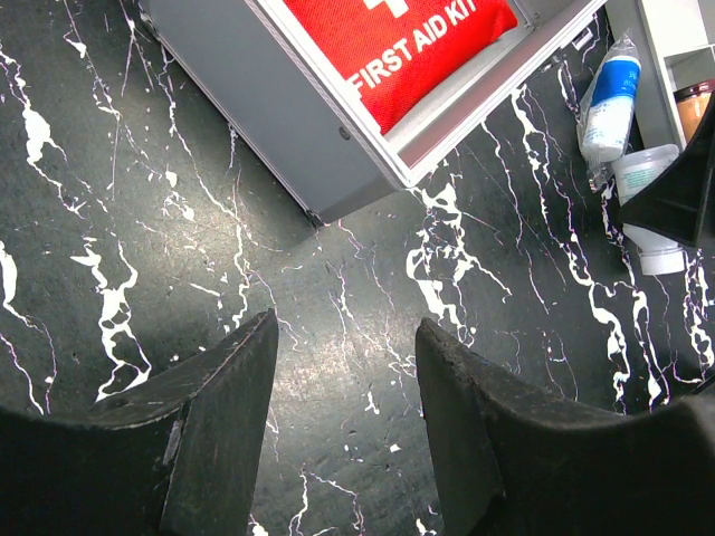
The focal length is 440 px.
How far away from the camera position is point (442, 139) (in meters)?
0.177

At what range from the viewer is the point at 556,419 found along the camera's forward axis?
0.065 metres

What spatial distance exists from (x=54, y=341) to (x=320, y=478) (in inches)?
6.65

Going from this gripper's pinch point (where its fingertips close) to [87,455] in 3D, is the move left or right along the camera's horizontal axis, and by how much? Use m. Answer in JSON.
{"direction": "left", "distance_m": 0.027}

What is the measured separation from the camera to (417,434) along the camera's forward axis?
29.4cm

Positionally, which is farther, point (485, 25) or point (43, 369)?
point (485, 25)

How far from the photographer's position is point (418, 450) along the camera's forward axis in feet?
0.964

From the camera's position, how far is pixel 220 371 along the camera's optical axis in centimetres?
9.5

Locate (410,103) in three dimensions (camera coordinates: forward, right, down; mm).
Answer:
(275, 39, -106)

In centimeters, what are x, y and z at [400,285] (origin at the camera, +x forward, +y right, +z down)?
(29.5, 3.4, 1.0)

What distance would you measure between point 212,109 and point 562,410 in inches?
9.81

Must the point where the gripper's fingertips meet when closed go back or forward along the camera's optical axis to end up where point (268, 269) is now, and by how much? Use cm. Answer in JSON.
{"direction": "forward", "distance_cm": 11.5}

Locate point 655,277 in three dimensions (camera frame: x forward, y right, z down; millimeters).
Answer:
(385, 272, 6)

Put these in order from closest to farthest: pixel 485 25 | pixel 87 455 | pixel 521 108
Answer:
1. pixel 87 455
2. pixel 485 25
3. pixel 521 108

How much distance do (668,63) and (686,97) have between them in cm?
4.5

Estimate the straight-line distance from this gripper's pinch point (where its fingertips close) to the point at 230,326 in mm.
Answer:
126

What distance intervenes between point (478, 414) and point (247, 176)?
0.722ft

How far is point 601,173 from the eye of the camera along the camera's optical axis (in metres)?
0.367

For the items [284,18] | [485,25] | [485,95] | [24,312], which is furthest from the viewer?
[485,25]

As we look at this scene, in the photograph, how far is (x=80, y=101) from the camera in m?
0.233

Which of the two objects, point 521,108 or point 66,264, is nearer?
point 66,264

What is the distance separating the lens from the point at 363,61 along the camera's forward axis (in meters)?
0.250

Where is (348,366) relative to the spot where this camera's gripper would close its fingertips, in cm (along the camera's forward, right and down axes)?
(13.0, 0.1, 4.2)

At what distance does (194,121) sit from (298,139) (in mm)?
85

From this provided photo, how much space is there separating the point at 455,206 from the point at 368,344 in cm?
11.7

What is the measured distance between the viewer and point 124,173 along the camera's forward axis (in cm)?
23.9

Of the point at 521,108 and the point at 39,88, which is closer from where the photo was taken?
the point at 39,88
